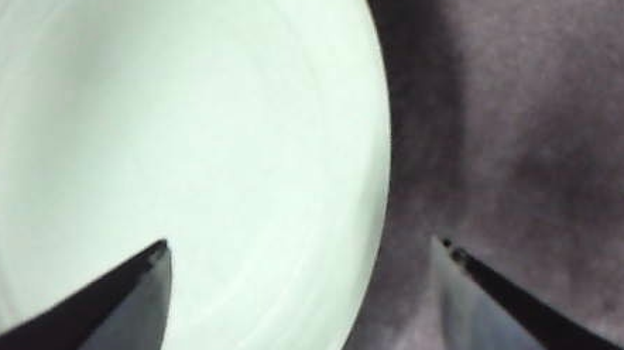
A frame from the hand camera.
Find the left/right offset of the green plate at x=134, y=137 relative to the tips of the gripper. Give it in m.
left by 0.063 m
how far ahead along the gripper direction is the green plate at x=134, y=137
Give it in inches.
around 4.0 in
